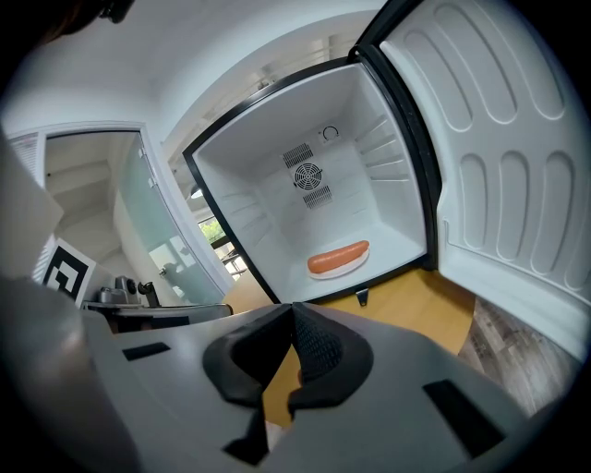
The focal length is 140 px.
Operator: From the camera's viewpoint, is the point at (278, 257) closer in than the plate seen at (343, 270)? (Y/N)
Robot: N.
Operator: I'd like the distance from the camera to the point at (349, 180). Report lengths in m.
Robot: 0.408 m.
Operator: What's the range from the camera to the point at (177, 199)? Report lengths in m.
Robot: 0.996 m.
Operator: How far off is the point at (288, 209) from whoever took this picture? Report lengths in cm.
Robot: 46.1 cm.
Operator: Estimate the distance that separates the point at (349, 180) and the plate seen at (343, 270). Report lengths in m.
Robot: 0.276 m.
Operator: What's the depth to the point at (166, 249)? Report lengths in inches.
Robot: 46.0 in.
